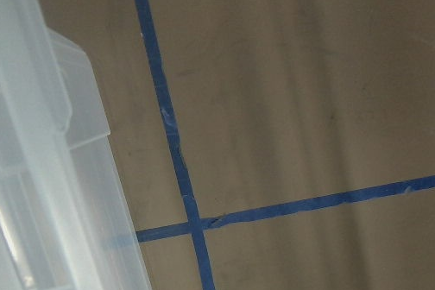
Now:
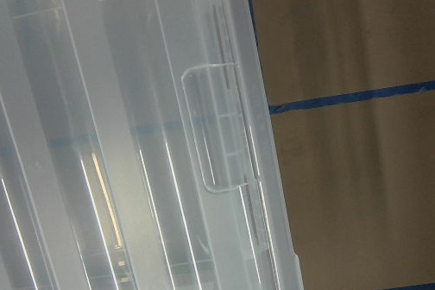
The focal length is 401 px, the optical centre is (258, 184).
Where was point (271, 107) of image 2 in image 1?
[205, 220]
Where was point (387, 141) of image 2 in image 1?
[363, 258]
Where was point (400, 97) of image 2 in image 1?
[378, 200]
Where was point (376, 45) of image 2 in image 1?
[343, 134]
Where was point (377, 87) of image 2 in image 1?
[347, 189]
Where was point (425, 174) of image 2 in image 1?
out of view
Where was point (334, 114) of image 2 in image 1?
[291, 226]
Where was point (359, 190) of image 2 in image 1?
out of view
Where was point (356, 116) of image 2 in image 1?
[320, 228]
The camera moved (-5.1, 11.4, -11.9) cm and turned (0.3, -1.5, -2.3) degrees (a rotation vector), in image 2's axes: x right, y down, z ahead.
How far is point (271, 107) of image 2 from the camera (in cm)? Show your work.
In image 1: (205, 220)
Lens distortion: small
Without the rotation = (205, 220) rotated by (-0.3, 1.5, 2.3) degrees = (214, 220)
Parallax in y = 220 - 107 = 113 px
Pixels from centre = 220 - 184 = 36 px
Depth = (focal length * move down - pixels from centre * move ahead) / parallax = (401 * 11.4 - 36 * (-11.9)) / 113 = (4571.4 - (-428.4)) / 113 = 4999.8 / 113 = 44.2 cm
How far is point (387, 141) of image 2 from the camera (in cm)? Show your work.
In image 1: (363, 258)
Lens distortion: small
Without the rotation = (363, 258) rotated by (-0.3, 1.5, 2.3) degrees = (371, 265)
Parallax in y = 265 - 141 = 124 px
Pixels from centre = 265 - 184 = 81 px
Depth = (focal length * move down - pixels from centre * move ahead) / parallax = (401 * 11.4 - 81 * (-11.9)) / 124 = (4571.4 - (-963.9)) / 124 = 5535.3 / 124 = 44.6 cm
